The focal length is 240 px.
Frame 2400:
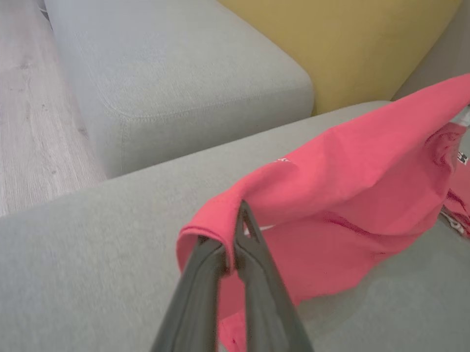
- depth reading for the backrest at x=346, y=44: 24.5 in.
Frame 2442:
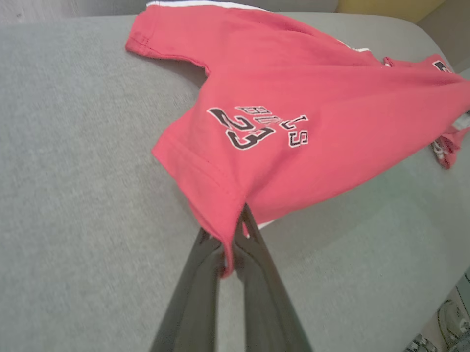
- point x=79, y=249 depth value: 6.6 in.
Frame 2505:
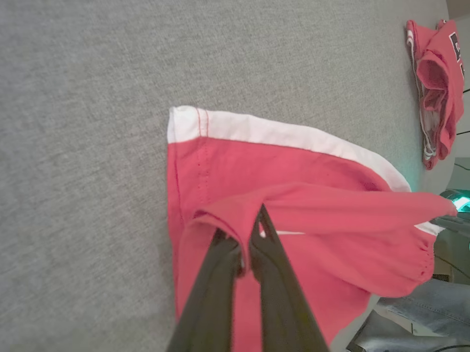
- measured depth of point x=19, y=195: 3.8 in.
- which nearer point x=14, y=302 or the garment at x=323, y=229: Point x=14, y=302.
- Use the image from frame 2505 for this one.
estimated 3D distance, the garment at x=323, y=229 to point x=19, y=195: 6.5 in.
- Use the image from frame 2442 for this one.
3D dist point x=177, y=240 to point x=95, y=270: 2.5 in.
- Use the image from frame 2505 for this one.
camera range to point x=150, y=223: 4.9 in.
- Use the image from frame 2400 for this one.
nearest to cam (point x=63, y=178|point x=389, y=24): Point x=389, y=24.
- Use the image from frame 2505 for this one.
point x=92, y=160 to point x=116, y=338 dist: 3.5 in.
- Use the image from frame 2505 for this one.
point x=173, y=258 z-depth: 5.1 in.
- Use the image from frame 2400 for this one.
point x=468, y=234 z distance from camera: 12.9 in.
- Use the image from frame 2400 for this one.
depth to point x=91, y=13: 25.0 in.
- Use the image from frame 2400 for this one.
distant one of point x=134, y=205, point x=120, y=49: Point x=120, y=49.
